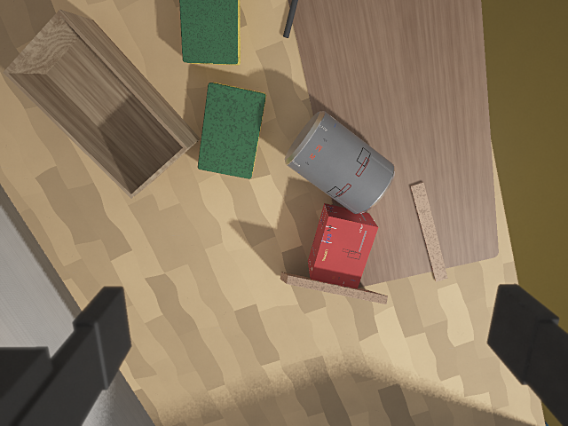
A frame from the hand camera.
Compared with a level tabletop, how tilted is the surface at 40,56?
90°
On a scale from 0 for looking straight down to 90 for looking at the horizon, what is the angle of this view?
19°
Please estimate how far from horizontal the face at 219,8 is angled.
0°
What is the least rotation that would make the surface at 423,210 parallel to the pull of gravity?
90°
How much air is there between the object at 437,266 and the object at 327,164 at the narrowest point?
48 mm
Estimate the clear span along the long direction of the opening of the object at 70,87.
166 mm
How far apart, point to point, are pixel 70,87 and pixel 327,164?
316 mm
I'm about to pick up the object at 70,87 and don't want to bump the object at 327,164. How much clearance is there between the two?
106 mm
